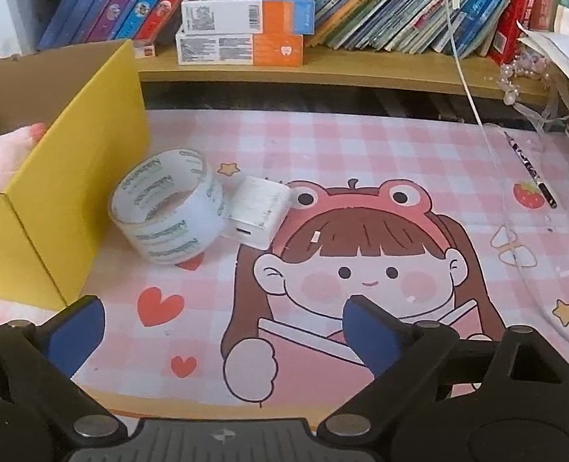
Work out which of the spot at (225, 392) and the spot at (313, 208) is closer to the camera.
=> the spot at (225, 392)
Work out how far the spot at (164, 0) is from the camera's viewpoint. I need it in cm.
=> 45.5cm
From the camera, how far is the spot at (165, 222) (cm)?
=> 27.5cm
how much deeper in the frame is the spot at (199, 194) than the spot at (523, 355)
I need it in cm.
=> 20.1cm
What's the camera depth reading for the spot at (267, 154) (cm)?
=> 41.6cm
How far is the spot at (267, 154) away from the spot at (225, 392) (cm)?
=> 24.2cm
